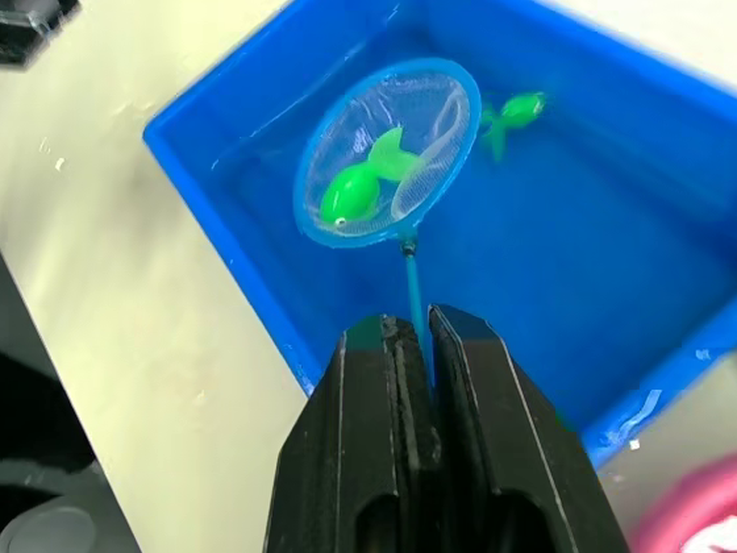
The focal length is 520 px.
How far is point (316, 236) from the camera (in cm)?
18.8
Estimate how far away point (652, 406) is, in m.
0.156
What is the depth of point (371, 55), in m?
0.334
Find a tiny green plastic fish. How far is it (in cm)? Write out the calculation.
Pixel: (349, 194)
Edge pixels: (327, 222), (400, 149)
Span in the image = √((400 − 327)² + (222 − 149)²) = 103 px
Actual span ≈ 3.8 cm
Depth = focal length × actual span ÷ span in the image = 520 × 3.8 ÷ 103 = 19.2 cm
